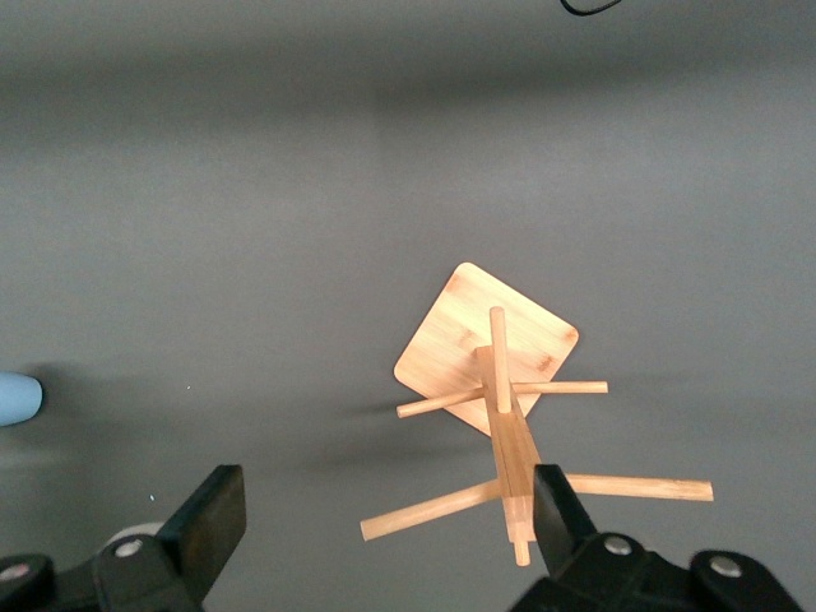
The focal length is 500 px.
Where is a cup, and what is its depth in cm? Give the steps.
Pixel: (21, 392)
Endpoints: (21, 374), (21, 421)
Size in pixels = 421 − 374 = 47 px
Actual size ≈ 5.8 cm
Distance from the camera = focal length × actual size / size in pixels = 500 × 5.8 / 47 = 61.7 cm
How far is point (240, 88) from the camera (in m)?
0.569
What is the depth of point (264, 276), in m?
0.595
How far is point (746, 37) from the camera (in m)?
0.521
